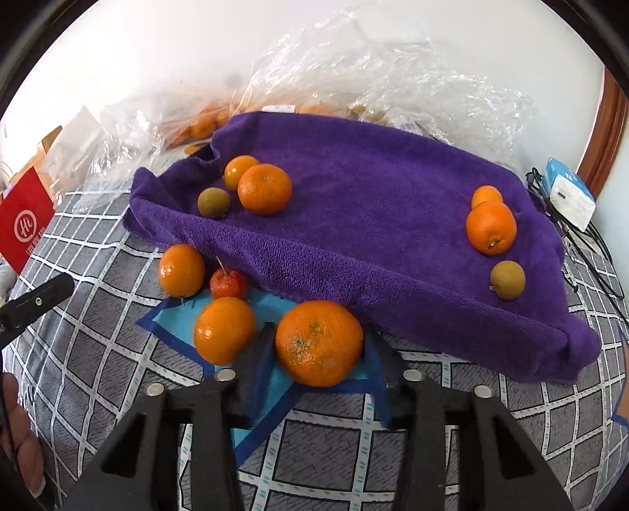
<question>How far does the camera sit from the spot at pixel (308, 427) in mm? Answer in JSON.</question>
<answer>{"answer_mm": 97}</answer>
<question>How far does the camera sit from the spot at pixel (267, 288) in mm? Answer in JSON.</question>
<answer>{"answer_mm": 134}</answer>
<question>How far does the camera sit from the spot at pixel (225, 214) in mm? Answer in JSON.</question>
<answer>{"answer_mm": 175}</answer>
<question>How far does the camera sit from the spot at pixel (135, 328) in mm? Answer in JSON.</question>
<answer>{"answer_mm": 120}</answer>
